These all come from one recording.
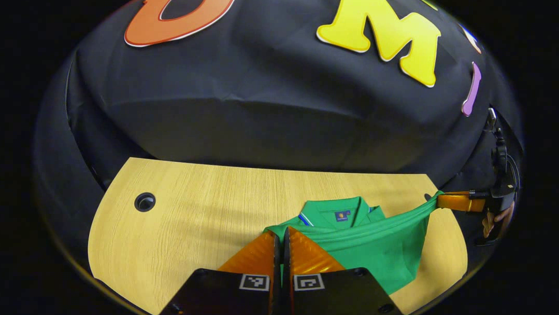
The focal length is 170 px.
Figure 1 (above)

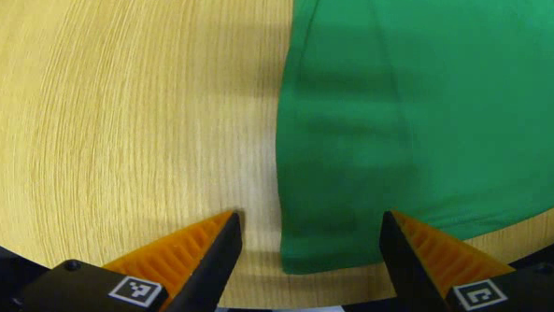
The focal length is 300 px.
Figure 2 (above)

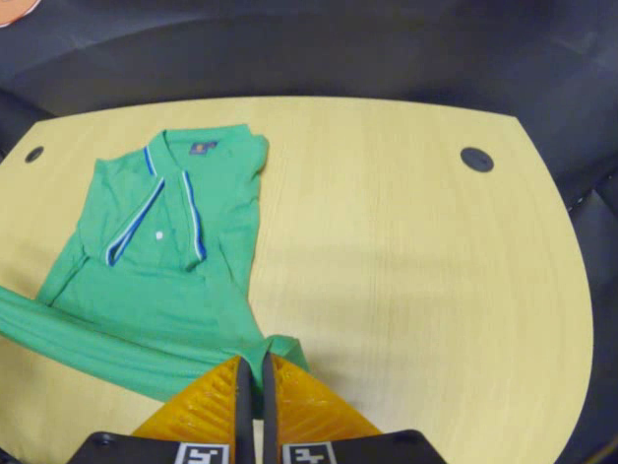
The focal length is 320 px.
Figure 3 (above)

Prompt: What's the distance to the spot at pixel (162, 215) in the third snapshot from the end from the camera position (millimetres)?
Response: 243 mm

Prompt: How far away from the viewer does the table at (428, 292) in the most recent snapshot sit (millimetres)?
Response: 299 mm

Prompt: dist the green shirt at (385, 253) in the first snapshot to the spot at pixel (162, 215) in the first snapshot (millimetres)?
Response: 449 mm

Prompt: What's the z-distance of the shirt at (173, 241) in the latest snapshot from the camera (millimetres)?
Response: 334 mm

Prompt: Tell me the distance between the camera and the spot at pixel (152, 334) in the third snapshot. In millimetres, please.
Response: 272 mm

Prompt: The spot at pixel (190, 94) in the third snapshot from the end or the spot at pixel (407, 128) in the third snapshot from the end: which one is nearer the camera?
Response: The spot at pixel (190, 94) in the third snapshot from the end

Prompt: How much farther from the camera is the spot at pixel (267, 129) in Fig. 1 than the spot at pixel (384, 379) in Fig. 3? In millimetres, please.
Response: 92 mm

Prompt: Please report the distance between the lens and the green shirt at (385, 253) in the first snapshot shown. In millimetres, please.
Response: 228 mm

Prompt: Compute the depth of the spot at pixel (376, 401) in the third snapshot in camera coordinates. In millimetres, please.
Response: 240 mm

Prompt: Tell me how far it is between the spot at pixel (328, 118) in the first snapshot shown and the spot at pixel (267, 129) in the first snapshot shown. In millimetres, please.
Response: 132 mm

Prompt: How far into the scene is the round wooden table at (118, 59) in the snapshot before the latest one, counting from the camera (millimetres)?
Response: 167 mm

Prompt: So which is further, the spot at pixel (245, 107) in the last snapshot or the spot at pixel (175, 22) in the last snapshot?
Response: The spot at pixel (245, 107) in the last snapshot

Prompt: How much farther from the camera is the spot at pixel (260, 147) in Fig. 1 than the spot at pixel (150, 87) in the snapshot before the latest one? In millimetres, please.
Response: 212 mm

